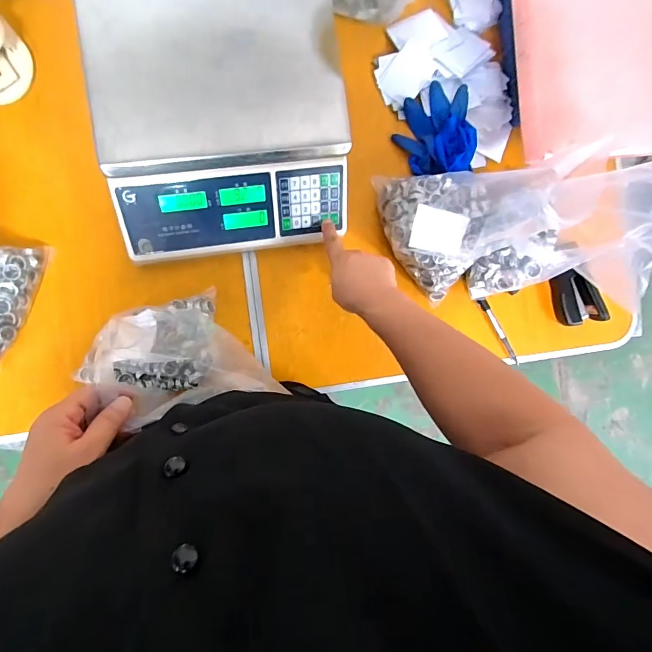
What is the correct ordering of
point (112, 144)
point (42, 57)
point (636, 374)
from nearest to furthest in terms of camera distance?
point (112, 144) < point (42, 57) < point (636, 374)

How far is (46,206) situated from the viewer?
18.72 inches

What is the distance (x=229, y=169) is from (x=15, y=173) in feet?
0.972

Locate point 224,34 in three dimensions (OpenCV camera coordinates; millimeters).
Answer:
(-115, -325, 409)

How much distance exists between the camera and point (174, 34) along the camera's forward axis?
15.67 inches

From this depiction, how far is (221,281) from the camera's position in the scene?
0.531 meters

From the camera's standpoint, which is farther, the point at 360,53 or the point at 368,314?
the point at 360,53

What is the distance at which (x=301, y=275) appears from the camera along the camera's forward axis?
547 mm

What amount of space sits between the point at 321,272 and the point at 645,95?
1.569 ft

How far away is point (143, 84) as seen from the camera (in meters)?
0.395

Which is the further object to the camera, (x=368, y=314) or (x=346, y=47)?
(x=346, y=47)

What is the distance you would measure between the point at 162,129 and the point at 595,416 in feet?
5.258

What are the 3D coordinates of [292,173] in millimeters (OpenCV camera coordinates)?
(-43, -189, 467)

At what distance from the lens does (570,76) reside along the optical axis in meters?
0.509

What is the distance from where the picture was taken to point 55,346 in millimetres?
482

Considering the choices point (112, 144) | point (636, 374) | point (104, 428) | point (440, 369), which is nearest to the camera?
point (104, 428)

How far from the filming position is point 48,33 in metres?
0.460

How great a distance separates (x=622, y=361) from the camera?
1471 mm

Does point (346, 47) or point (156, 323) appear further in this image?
point (346, 47)

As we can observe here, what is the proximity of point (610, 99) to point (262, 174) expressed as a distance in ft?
1.524

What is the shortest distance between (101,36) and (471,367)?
1.658 feet

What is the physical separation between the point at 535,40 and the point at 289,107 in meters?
0.332

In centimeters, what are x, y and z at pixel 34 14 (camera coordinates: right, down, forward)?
(-37.9, -40.5, 45.4)
